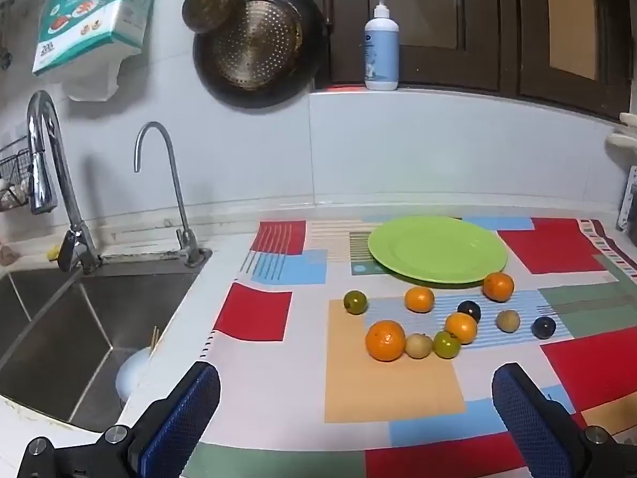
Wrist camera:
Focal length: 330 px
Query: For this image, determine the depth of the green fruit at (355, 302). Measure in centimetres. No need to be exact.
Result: 38 cm
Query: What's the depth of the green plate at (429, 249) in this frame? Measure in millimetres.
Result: 519 mm
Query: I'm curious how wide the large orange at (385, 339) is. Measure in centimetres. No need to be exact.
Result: 4 cm
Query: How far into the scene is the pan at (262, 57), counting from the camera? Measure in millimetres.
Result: 420 mm
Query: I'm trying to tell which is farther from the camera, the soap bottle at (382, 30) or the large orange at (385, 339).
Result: The soap bottle
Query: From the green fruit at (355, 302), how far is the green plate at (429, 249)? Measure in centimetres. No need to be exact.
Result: 20 cm
